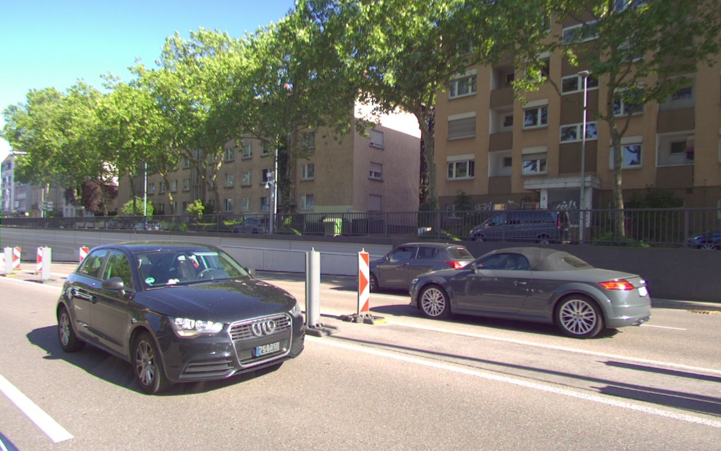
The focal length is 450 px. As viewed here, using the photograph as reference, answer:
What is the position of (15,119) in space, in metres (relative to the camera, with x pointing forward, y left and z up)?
(56.12, 43.39, 12.91)

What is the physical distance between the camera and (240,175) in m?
47.6

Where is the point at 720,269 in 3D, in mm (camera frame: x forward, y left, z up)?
(10552, -8513, -1002)

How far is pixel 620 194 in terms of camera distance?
19.3 metres

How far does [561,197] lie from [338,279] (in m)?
13.7

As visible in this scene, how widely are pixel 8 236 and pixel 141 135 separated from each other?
103 feet

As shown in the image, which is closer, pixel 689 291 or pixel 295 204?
pixel 689 291

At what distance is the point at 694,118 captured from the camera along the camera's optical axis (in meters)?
23.1

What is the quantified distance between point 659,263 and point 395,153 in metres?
31.1

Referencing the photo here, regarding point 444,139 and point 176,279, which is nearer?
point 176,279

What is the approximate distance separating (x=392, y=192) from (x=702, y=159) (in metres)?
23.6

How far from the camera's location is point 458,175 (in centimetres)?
3075

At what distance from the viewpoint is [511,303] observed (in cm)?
727

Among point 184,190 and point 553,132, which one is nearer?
point 553,132

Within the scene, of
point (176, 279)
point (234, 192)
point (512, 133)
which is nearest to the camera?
point (176, 279)

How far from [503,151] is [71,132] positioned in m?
50.5

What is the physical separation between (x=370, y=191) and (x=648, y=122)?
2095cm

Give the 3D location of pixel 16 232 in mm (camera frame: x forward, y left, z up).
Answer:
(54152, 41867, -840)

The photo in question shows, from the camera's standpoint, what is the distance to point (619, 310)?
6.41 metres

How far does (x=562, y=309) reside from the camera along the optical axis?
6.74 metres

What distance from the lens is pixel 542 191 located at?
2465 cm

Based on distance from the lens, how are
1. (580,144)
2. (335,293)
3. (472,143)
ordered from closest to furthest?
(335,293) → (580,144) → (472,143)

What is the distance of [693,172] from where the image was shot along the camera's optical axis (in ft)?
71.6
